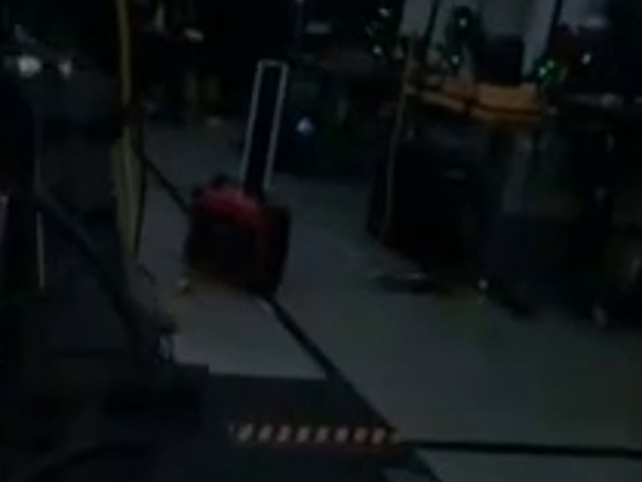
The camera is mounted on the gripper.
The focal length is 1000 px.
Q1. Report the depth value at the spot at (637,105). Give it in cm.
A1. roughly 485.0 cm

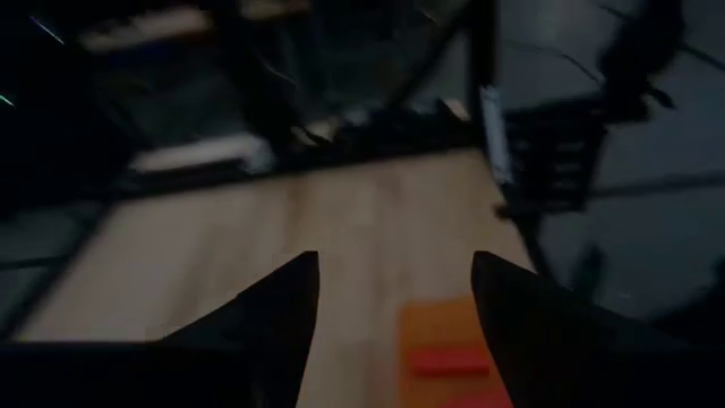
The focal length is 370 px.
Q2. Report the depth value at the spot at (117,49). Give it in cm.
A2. roughly 266.0 cm

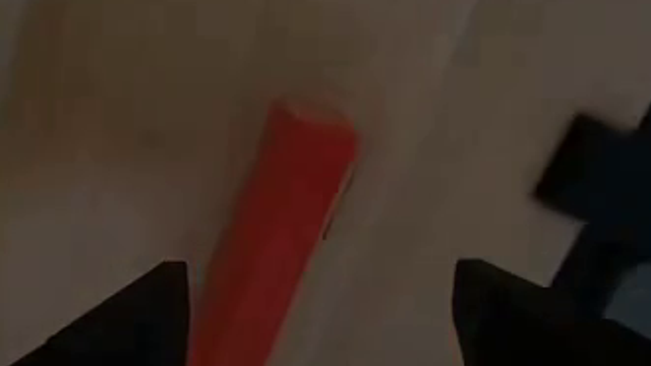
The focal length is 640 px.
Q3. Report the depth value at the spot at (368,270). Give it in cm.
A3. roughly 17.3 cm

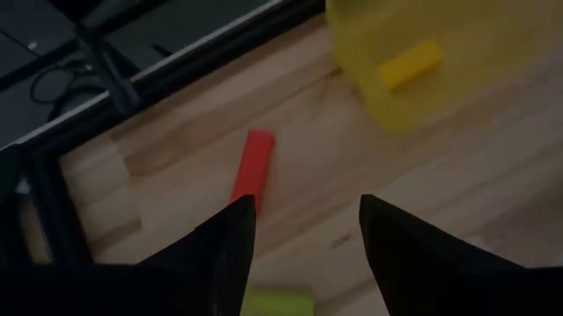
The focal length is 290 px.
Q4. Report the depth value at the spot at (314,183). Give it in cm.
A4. roughly 25.1 cm

